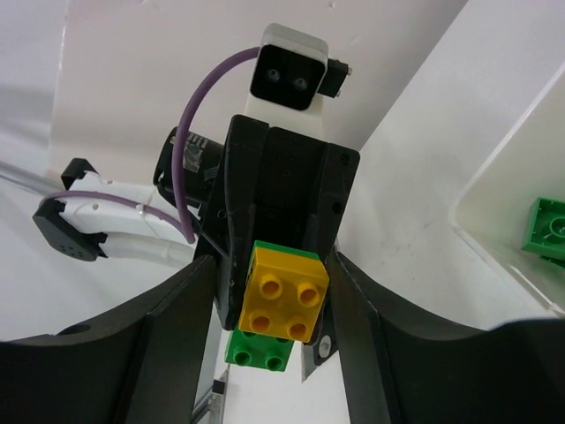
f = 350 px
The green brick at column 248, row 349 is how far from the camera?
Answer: 16.2 cm
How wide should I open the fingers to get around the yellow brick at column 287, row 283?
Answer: 3.2 cm
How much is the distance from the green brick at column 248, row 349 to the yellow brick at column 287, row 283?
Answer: 4.4 cm
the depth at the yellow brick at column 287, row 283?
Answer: 14.3 cm
